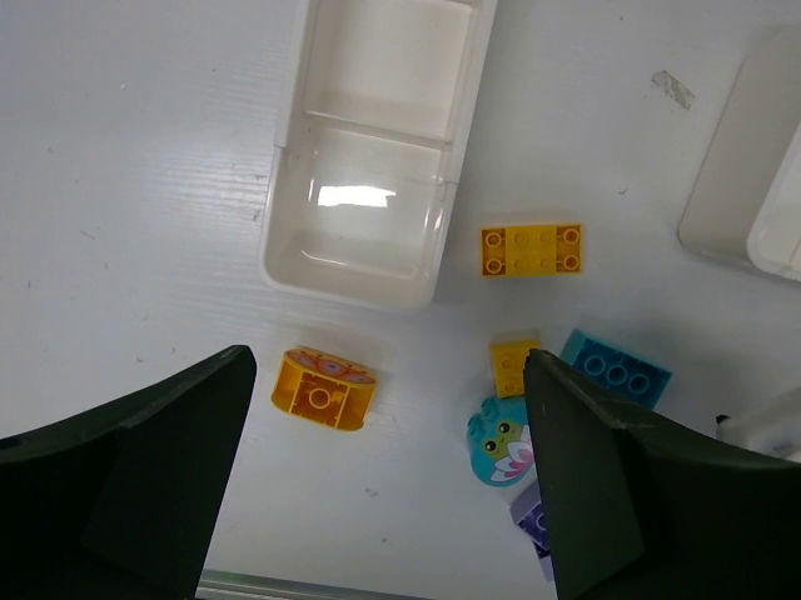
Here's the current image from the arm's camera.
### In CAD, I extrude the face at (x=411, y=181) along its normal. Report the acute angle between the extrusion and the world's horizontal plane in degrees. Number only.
89

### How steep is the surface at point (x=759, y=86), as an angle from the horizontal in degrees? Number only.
83

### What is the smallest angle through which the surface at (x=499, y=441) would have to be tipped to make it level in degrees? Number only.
2

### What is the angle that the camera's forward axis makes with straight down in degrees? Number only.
10

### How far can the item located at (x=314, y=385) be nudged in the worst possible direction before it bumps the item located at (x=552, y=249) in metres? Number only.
0.093

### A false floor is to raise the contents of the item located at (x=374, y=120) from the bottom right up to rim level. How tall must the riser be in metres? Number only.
0.057

